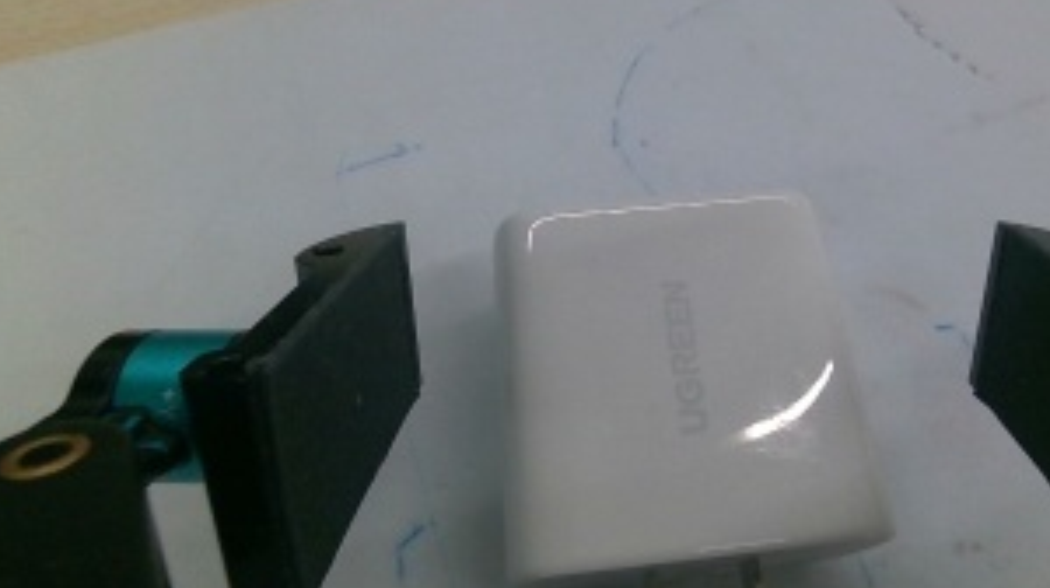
the white UGREEN plug-in charger seen at (x=687, y=456) aperture needed:
2 inches
